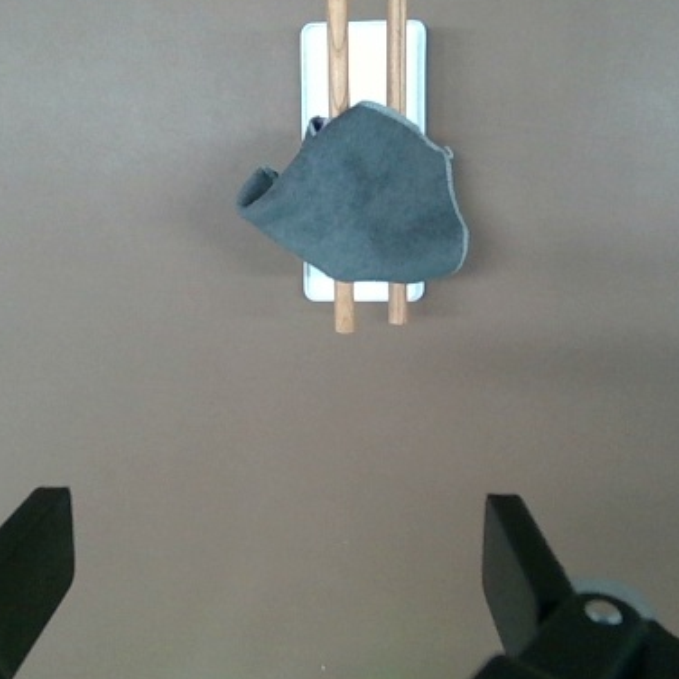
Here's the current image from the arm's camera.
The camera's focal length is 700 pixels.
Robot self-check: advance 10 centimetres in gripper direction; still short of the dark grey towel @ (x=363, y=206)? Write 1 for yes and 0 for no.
1

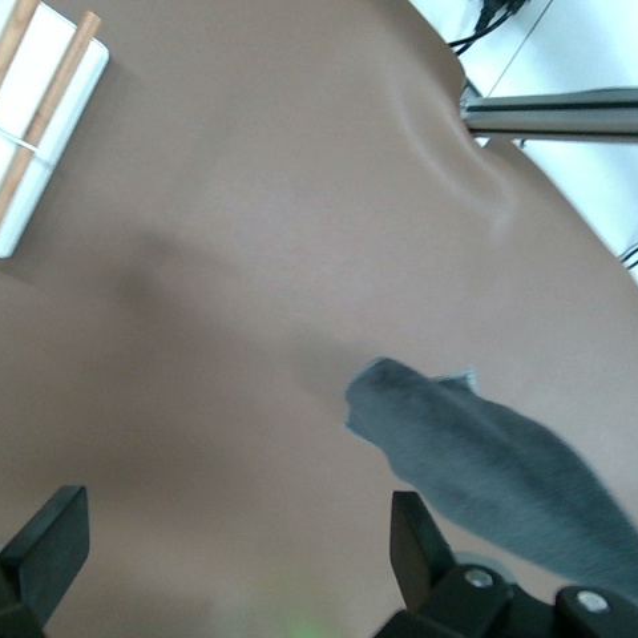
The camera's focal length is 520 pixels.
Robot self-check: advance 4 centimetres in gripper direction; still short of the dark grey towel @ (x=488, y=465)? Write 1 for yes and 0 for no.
1

